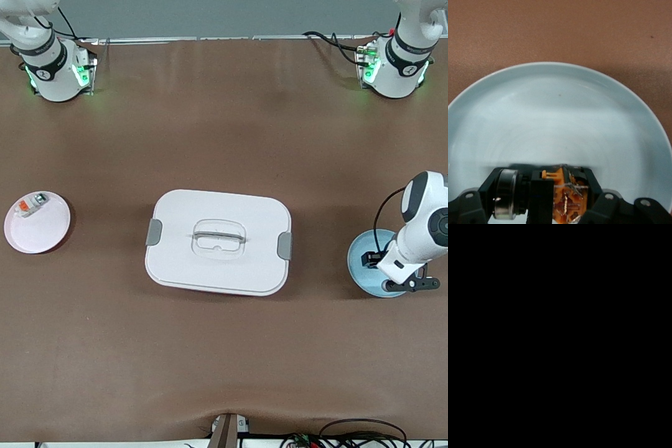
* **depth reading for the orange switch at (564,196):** 12cm
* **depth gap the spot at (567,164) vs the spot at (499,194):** 3cm
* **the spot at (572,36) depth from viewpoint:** 13cm
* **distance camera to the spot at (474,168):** 15cm
